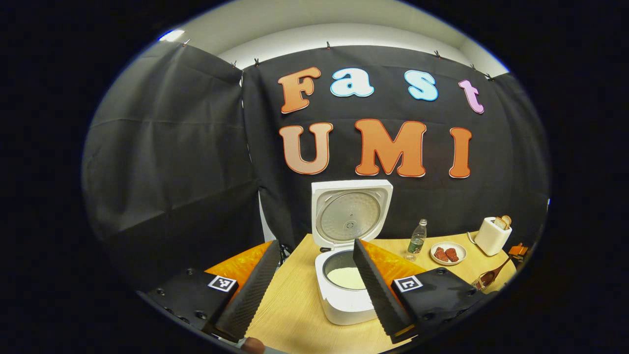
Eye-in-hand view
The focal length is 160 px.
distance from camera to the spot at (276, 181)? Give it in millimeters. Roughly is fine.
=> Roughly 1023 mm.
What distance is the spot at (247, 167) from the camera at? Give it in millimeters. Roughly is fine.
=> Looks like 941 mm.
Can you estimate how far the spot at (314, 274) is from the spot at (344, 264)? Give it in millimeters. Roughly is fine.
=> roughly 144 mm
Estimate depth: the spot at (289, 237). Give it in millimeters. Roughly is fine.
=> 1102 mm, roughly.
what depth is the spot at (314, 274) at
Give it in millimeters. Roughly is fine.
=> The camera is 517 mm from the spot at (314, 274).
